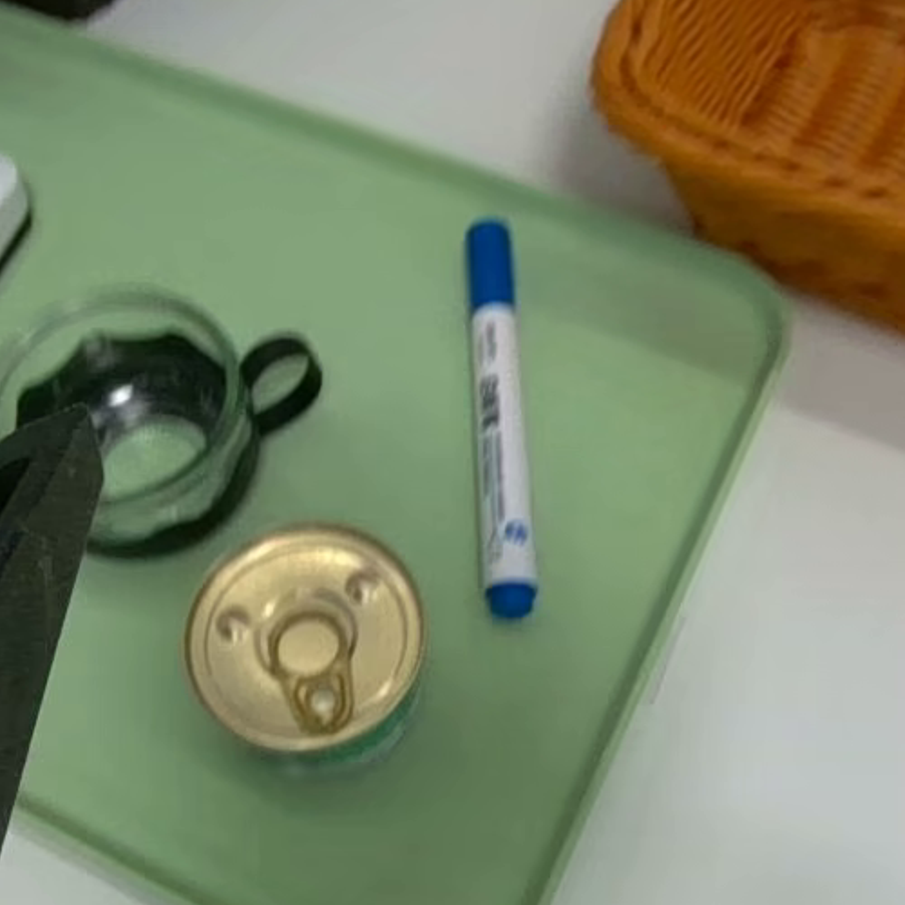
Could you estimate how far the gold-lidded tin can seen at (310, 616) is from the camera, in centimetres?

32.2cm

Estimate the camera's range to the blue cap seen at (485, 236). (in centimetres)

40.6cm

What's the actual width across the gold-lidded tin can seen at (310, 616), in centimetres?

6.5cm

